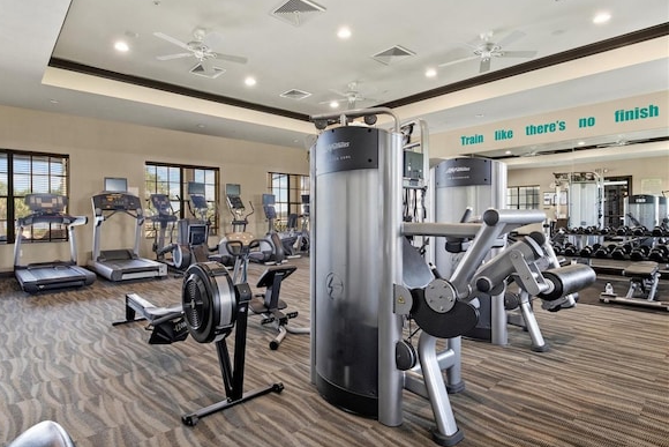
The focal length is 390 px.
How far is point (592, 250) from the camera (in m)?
6.135
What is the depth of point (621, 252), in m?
5.828
